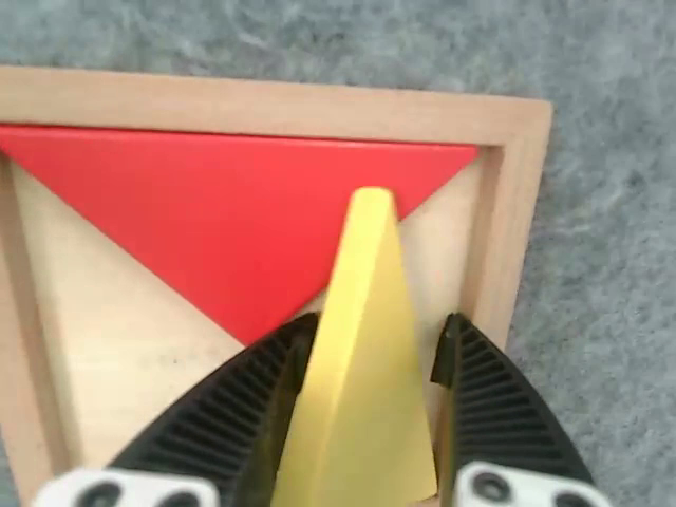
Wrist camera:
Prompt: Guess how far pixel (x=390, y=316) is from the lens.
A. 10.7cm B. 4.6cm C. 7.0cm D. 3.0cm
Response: A.

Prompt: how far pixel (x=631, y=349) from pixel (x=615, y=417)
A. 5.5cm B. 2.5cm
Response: B.

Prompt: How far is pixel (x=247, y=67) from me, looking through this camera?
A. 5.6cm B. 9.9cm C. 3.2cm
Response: B.

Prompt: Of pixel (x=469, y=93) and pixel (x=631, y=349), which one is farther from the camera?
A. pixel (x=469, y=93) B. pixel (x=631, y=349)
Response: B.

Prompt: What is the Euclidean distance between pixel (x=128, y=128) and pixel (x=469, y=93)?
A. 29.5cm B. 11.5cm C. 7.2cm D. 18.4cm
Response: C.

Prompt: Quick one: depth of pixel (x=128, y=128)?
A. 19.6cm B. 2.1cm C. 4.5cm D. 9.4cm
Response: D.

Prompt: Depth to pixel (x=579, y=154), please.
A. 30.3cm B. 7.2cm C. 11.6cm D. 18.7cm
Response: C.

